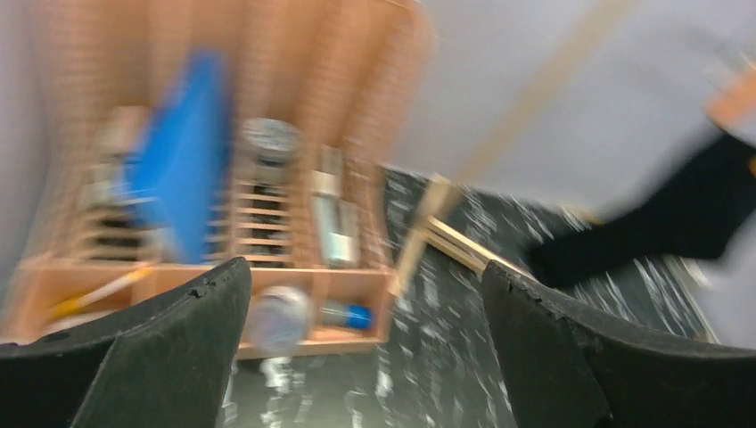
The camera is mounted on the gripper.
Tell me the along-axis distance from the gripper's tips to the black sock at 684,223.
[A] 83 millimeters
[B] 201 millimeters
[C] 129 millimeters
[C]
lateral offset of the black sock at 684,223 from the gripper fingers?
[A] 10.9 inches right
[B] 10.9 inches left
[A]
